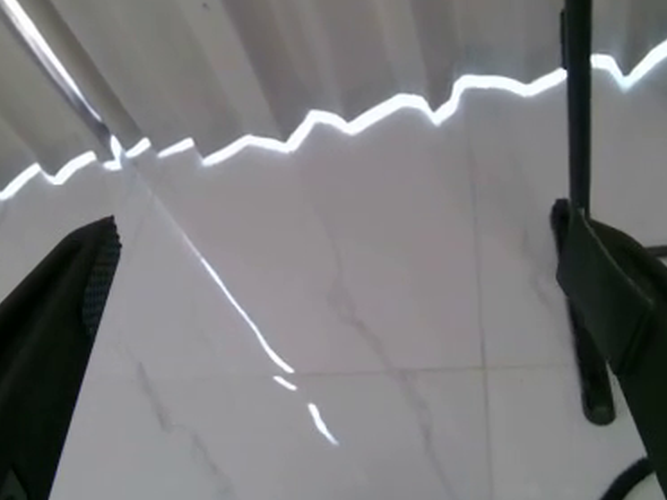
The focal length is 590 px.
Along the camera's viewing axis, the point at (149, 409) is 0.979 m out.
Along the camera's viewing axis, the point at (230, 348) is 1.014 m out.
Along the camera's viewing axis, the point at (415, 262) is 1.026 m out.
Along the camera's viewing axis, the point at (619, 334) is 0.192 m out.
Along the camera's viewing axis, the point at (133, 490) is 0.905 m out.
